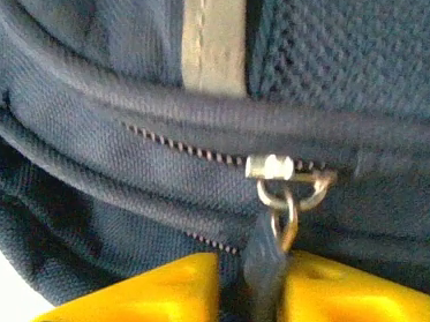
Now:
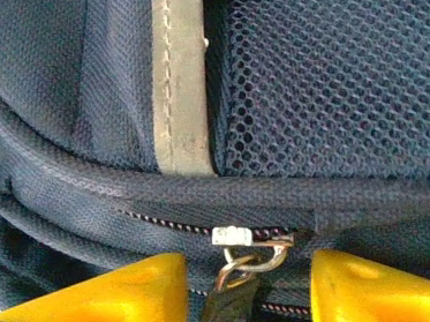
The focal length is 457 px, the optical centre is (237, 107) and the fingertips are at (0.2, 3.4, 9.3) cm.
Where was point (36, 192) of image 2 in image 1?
[35, 108]
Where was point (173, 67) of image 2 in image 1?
out of view
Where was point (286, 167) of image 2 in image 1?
[332, 98]
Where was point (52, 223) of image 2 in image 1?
[49, 145]
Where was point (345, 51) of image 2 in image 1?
out of view
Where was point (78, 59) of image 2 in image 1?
out of view
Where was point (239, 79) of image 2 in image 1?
out of view
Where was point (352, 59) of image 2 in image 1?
out of view
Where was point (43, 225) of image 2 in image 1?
[39, 146]
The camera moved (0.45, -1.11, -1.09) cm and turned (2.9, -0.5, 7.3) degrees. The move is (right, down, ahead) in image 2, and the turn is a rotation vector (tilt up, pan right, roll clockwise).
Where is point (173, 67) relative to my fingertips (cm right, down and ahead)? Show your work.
In image 1: out of view, so can't triangulate
Estimated depth ≈ 8.6 cm
Right of the camera = (x - centre x) * depth / focal length = (173 - 237) * 8.6 / 457 = -1.2 cm
Down from the camera = (y - centre y) * depth / focal length = (67 - 107) * 8.6 / 457 = -0.8 cm
Offset = (right, down, depth) - fingertips = (-1.2, -0.8, 8.6) - (0.2, 3.4, 9.3) = (-1.4, -4.2, -0.7) cm
Would closing now pinch that exact spot? no
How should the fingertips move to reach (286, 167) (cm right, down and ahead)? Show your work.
In image 1: (332, 98)
Lens distortion: small
Corrected for the turn = (332, 98) rotated by (-2.9, 0.5, -7.3) degrees = (336, 109)
Disparity in y = 109 - 167 = -58 px
Pixels from centre = 109 - 107 = 2 px
Depth = (focal length * move down - pixels from centre * move ahead) / disparity = (457 * (-1.11) - 2 * (-1.09)) / (-58) = (-507.27 - (-2.18)) / (-58) = -505.09 / (-58) = 8.7 cm
Right of the camera = (x - centre x) * depth / focal length = (286 - 237) * 8.7 / 457 = 0.9 cm
Down from the camera = (y - centre y) * depth / focal length = (167 - 107) * 8.7 / 457 = 1.1 cm
Offset = (right, down, depth) - fingertips = (0.9, 1.1, 8.7) - (0.2, 3.4, 9.3) = (0.7, -2.3, -0.6) cm
Would closing now pinch that exact spot? no
